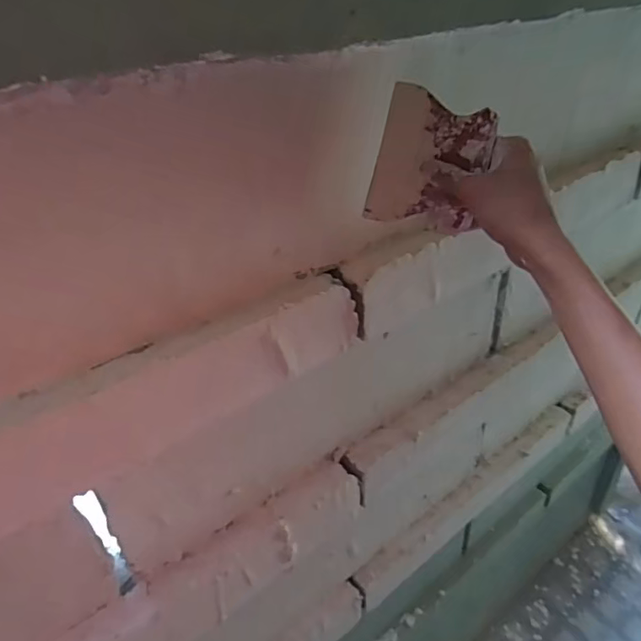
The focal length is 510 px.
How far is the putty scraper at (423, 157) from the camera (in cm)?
44.9
